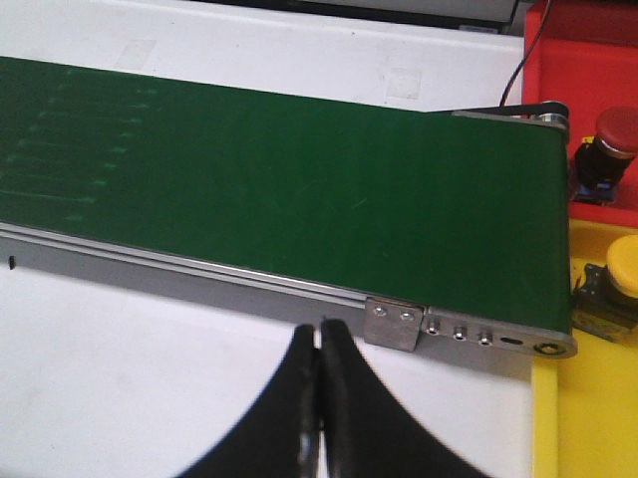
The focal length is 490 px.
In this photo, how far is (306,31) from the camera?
0.523 metres

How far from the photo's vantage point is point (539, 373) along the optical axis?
0.295 m

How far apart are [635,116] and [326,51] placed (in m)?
0.288

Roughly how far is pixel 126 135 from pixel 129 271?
103 mm

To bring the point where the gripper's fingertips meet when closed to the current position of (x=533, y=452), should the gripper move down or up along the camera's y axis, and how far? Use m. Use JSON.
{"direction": "down", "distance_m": 0.092}

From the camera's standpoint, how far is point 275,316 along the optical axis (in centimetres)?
35.3

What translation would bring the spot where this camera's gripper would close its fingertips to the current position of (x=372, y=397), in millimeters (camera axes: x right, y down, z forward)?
(6, -4, -37)

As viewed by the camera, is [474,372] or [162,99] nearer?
[474,372]

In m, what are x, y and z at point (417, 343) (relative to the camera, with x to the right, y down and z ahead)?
(0.069, 0.079, 0.337)

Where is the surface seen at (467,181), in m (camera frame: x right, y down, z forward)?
(0.097, -0.029, 0.315)

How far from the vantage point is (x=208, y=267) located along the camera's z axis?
29.7cm

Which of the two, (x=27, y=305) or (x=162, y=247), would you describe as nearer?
(x=162, y=247)

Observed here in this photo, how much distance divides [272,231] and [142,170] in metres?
0.106

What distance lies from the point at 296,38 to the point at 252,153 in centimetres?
23.4

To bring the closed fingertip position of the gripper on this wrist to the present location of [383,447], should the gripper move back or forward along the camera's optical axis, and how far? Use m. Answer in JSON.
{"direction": "back", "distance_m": 0.051}

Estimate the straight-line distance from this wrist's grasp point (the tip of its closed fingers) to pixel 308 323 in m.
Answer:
0.236

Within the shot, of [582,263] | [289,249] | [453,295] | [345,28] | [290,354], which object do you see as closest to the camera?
[290,354]

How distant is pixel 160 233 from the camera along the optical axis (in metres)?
0.308

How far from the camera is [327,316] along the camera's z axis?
0.351m

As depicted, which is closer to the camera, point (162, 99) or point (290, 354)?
point (290, 354)

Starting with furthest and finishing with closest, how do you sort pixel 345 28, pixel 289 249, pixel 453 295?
pixel 345 28
pixel 289 249
pixel 453 295

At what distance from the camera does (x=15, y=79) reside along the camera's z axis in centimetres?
39.9

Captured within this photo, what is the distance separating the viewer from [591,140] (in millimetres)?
366

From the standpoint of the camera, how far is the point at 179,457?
306 millimetres

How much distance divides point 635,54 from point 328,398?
1.720 feet

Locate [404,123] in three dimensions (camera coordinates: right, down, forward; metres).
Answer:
(0.062, -0.072, 0.344)

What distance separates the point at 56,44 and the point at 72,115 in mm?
220
